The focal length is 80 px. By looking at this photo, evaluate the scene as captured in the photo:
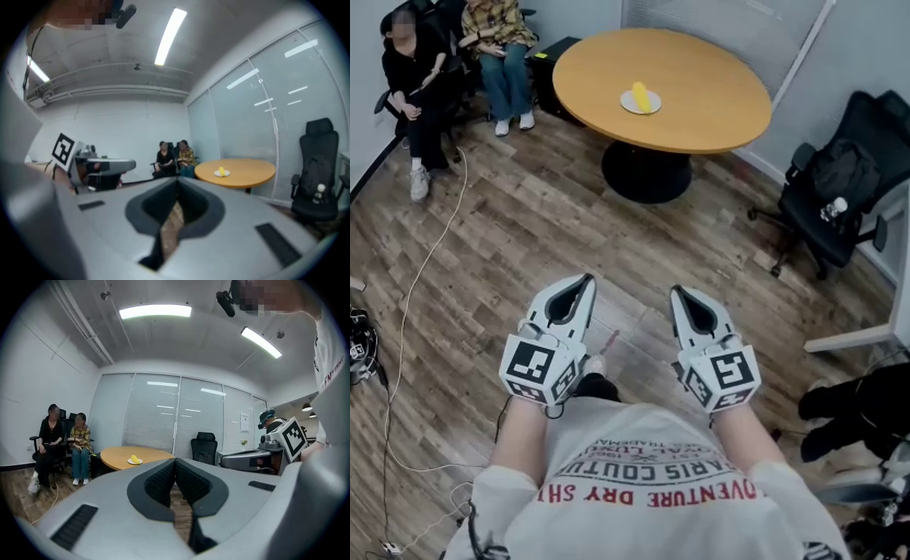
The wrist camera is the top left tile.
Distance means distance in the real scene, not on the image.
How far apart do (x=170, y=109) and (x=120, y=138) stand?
1.89 meters

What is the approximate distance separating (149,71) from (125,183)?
351.6cm

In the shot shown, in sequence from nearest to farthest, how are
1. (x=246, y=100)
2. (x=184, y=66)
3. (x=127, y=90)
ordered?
(x=246, y=100), (x=127, y=90), (x=184, y=66)

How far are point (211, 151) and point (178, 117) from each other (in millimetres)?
1663

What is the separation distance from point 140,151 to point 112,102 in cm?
190.0

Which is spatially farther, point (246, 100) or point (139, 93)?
point (139, 93)

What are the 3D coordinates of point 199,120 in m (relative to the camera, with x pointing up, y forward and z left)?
(0.464, 2.318, -0.659)

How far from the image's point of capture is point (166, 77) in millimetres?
2633

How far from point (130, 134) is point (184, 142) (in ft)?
5.35

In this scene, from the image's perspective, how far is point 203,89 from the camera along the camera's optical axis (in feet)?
6.59

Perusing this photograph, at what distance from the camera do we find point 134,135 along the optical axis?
7.694 ft

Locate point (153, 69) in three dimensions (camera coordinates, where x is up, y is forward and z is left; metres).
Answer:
(2.195, 2.162, 0.751)

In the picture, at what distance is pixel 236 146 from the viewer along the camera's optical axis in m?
1.33

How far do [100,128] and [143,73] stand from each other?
89.31 inches

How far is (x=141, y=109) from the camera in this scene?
251.5cm

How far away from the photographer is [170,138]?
270.4cm

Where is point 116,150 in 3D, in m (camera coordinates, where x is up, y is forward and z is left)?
(-0.400, 2.093, 1.760)

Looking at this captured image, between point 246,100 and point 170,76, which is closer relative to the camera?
point 246,100

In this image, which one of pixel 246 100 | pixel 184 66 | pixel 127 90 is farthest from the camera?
pixel 184 66

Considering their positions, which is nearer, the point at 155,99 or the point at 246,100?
the point at 246,100

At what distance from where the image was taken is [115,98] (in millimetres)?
2250

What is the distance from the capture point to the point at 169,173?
183.1cm

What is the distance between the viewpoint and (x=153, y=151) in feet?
8.11
